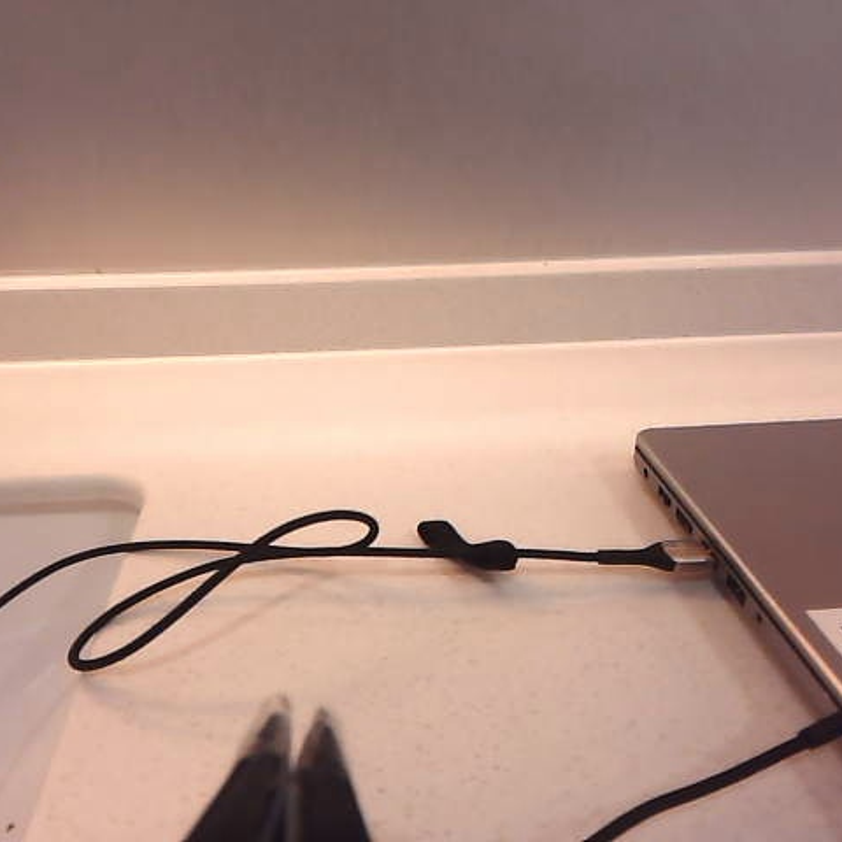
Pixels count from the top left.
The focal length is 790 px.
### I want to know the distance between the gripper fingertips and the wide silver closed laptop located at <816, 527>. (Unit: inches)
The fingertips are 10.4 inches from the wide silver closed laptop located at <816, 527>.

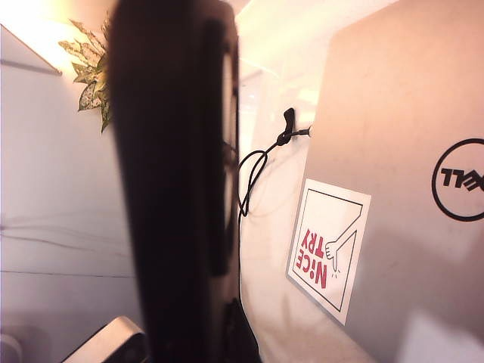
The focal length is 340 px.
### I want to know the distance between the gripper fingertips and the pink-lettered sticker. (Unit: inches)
The fingertips are 7.3 inches from the pink-lettered sticker.

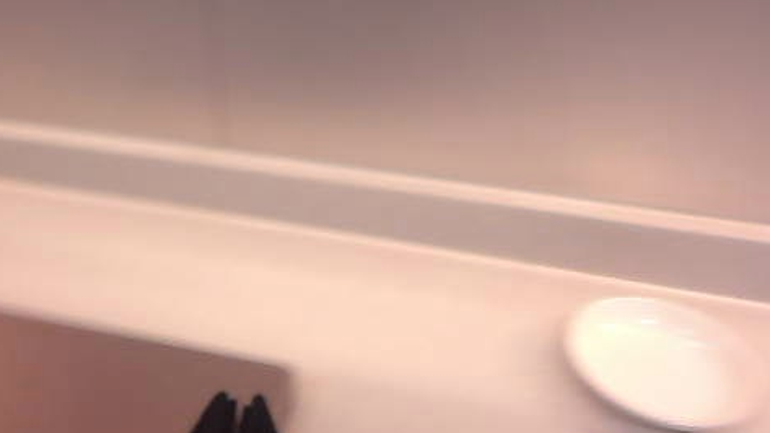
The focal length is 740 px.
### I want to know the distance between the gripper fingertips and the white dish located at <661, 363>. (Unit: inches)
The fingertips are 16.6 inches from the white dish located at <661, 363>.

